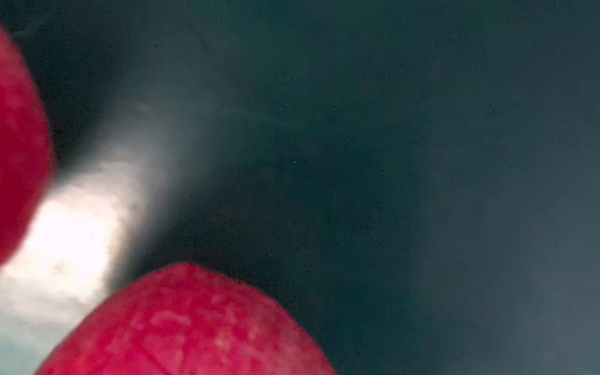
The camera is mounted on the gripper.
- Range to the spot at pixel column 4, row 120? (Unit: centimeters) Digits only.
= 6
- I'd like the distance from the camera to the spot at pixel column 343, row 105. (Unit: centimeters) Digits only.
= 10
- Is the spot at pixel column 531, row 324 farther from the camera than the spot at pixel column 27, row 156, or is it the other way around?
= spot at pixel column 531, row 324
- how far away is the spot at pixel column 358, row 168 from the camera in this shot
(Unit: centimeters) Digits only.
= 10
- Quick one: depth of the spot at pixel column 240, row 47? (Unit: centimeters) Digits only.
= 9
